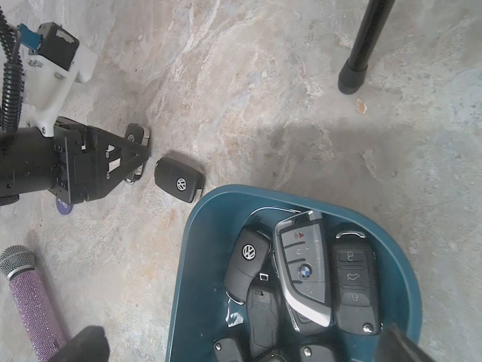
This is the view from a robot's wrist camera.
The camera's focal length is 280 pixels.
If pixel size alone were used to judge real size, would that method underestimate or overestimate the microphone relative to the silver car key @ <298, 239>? underestimate
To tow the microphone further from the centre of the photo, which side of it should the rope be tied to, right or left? left
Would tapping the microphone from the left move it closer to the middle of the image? yes
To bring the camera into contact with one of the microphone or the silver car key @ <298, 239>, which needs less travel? the silver car key
